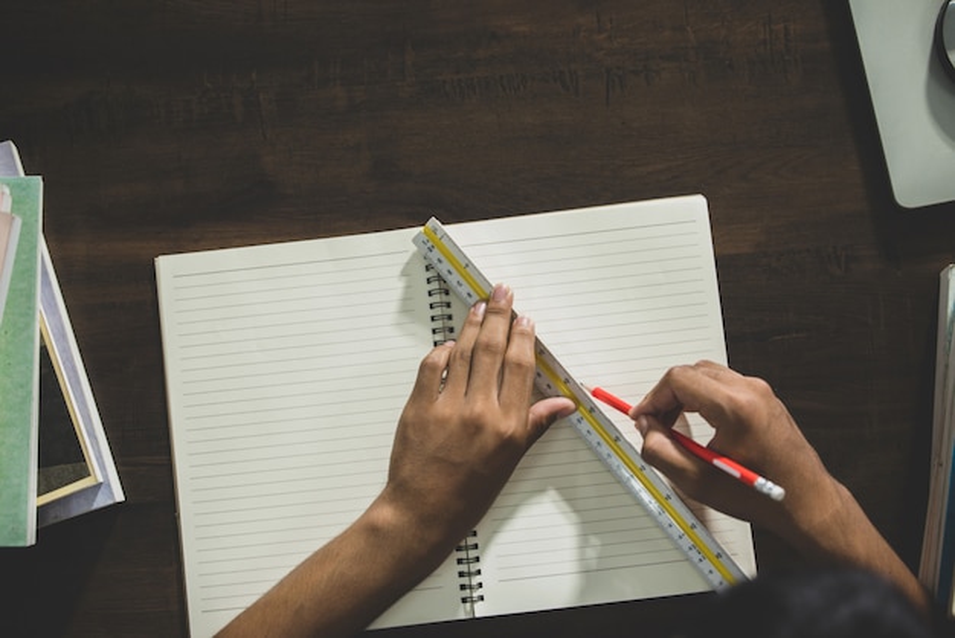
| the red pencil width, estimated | 0.007m |
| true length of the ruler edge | 0.311m |
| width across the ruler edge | 0.021m |
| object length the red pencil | 0.139m |
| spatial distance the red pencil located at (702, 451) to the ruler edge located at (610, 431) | 0.070m |
